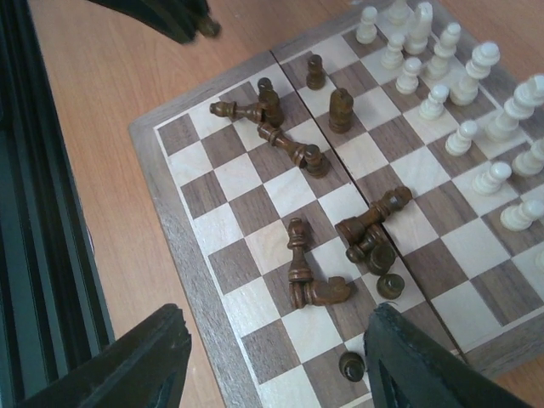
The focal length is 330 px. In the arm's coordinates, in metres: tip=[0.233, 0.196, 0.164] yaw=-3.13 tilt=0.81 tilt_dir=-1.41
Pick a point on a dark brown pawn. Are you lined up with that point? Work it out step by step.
Dark brown pawn: at (341, 108)
Spot straight below the gripper: (307, 324)
Error right in the image ≈ 0.029 m
Error up in the image ≈ 0.139 m
Image right, in the arm's axes = (cos(yaw), sin(yaw)) = (cos(-3.13), sin(-3.13)) = (-1.000, -0.012)
Image up, in the arm's axes = (-sin(yaw), cos(yaw)) = (0.012, -1.000)
Move = error right · image right + error up · image up = 0.029 · (-1.000, -0.012) + 0.139 · (0.012, -1.000) = (-0.027, -0.139) m
New position = tip + move = (0.233, 0.196) + (-0.027, -0.139) = (0.206, 0.057) m
Length of the move = √((-0.027)² + (-0.139)²) = 0.142 m
Lined up (within 0.02 m)? 0.142 ≥ 0.02, so no
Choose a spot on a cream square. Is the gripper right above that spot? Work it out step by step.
Cream square: at (473, 244)
Spot straight below the gripper: (307, 324)
Error right in the image ≈ 0.108 m
Error up in the image ≈ 0.050 m
Image right, in the arm's axes = (cos(yaw), sin(yaw)) = (cos(-3.13), sin(-3.13)) = (-1.000, -0.012)
Image up, in the arm's axes = (-sin(yaw), cos(yaw)) = (0.012, -1.000)
Move = error right · image right + error up · image up = 0.108 · (-1.000, -0.012) + 0.050 · (0.012, -1.000) = (-0.107, -0.051) m
New position = tip + move = (0.233, 0.196) + (-0.107, -0.051) = (0.126, 0.145) m
Length of the move = √((-0.107)² + (-0.051)²) = 0.119 m
Lined up (within 0.02 m)? 0.119 ≥ 0.02, so no
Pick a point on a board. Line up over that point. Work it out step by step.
Board: at (227, 191)
Spot straight below the gripper: (307, 324)
Error right in the image ≈ -0.059 m
Error up in the image ≈ 0.095 m
Image right, in the arm's axes = (cos(yaw), sin(yaw)) = (cos(-3.13), sin(-3.13)) = (-1.000, -0.012)
Image up, in the arm's axes = (-sin(yaw), cos(yaw)) = (0.012, -1.000)
Move = error right · image right + error up · image up = -0.059 · (-1.000, -0.012) + 0.095 · (0.012, -1.000) = (0.060, -0.094) m
New position = tip + move = (0.233, 0.196) + (0.060, -0.094) = (0.293, 0.102) m
Length of the move = √(0.060² + (-0.094)²) = 0.112 m
Lined up to begin with (within 0.02 m)? 0.112 ≥ 0.02, so no
